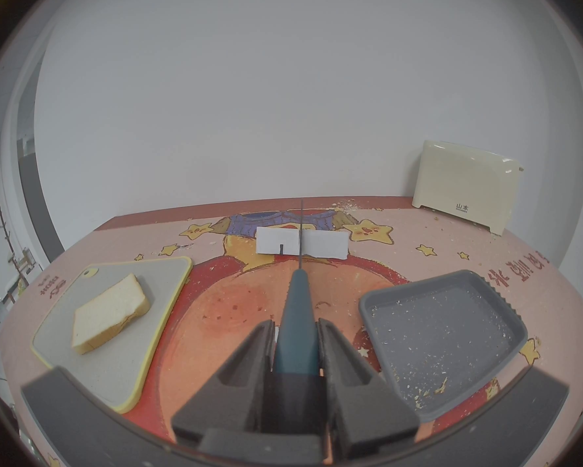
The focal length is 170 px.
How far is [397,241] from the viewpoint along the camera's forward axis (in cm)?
22.5

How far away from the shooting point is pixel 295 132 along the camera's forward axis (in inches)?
13.91

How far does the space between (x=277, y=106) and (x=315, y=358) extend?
0.43m

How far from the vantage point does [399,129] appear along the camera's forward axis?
33.3 centimetres

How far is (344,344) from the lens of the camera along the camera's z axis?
6.5cm

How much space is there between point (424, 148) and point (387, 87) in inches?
6.76

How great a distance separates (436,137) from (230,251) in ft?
1.83

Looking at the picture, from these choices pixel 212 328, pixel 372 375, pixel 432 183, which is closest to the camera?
pixel 372 375

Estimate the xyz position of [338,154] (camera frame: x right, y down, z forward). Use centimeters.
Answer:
(11.2, -18.8, 37.3)

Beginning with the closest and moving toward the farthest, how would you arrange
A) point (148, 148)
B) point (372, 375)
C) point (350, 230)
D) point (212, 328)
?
point (372, 375), point (212, 328), point (350, 230), point (148, 148)

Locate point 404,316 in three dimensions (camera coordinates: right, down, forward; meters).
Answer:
(0.095, 0.071, 0.118)

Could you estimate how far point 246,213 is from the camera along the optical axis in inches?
13.90

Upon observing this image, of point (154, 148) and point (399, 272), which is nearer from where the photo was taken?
point (399, 272)

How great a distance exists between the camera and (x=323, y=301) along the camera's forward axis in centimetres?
14.9

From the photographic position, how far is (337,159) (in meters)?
0.38

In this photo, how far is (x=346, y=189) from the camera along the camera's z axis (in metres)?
0.41

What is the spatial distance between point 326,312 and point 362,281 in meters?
0.06

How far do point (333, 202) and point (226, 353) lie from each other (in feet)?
1.16

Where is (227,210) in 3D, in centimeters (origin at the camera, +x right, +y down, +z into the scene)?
(-14.6, -5.1, 37.4)

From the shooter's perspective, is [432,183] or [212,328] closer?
[212,328]

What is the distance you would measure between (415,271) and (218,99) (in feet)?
1.64

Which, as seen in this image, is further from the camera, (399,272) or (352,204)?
(352,204)

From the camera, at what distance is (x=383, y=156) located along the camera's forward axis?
36.9 cm
